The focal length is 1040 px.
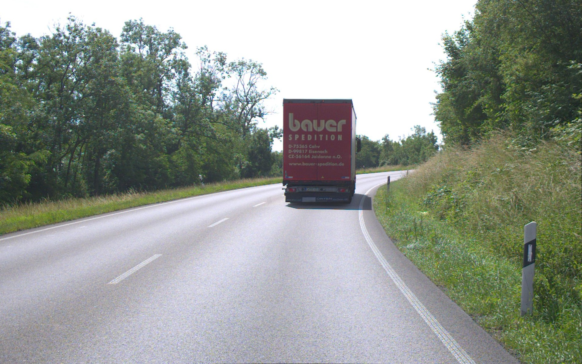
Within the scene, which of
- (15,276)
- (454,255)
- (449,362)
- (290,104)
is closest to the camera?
(449,362)

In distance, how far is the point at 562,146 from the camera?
71.8 feet

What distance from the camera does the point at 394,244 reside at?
20.1 meters

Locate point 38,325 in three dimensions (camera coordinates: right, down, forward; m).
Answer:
(-2.38, 1.39, 9.85)

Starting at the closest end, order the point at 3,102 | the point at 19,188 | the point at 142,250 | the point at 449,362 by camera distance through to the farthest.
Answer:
1. the point at 449,362
2. the point at 142,250
3. the point at 3,102
4. the point at 19,188

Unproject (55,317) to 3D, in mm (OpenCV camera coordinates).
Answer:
(-2325, 1373, 10350)

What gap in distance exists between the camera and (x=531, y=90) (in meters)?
31.4

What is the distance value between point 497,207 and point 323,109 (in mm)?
15738

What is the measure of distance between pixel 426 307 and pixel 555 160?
32.4ft

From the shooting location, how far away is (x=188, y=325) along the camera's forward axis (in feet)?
33.1

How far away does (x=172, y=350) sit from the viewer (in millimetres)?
8659

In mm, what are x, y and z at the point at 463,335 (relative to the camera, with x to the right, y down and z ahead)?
(1605, 1436, 9549)

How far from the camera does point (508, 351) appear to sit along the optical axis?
869 cm

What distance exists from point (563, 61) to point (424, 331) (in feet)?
71.2

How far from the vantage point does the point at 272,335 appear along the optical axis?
945 centimetres

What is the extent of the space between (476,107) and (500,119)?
595 cm

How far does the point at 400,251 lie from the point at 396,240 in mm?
2530

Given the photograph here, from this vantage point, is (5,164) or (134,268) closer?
(134,268)

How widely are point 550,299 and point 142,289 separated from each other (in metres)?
5.01

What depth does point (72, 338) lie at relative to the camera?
9.17 meters

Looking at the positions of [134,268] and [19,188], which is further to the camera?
[19,188]

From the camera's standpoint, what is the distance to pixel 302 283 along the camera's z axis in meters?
13.4

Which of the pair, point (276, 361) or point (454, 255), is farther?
point (454, 255)
